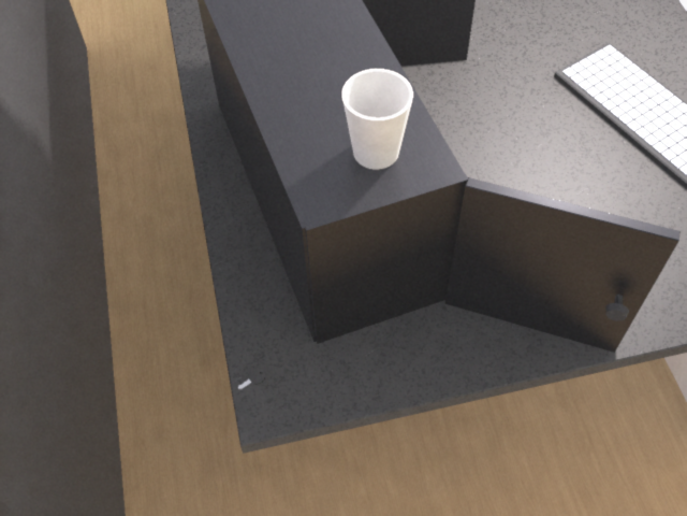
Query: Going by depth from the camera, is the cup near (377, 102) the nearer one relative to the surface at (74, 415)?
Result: Yes.
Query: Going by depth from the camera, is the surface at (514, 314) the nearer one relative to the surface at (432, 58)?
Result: Yes.
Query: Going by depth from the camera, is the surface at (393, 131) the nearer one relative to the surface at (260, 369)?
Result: Yes.
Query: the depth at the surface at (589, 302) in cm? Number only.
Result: 104.6
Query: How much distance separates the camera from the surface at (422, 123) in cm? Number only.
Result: 99.7
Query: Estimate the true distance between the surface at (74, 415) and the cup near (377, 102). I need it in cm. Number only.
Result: 85.0
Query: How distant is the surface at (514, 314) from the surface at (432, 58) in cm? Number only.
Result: 53.0
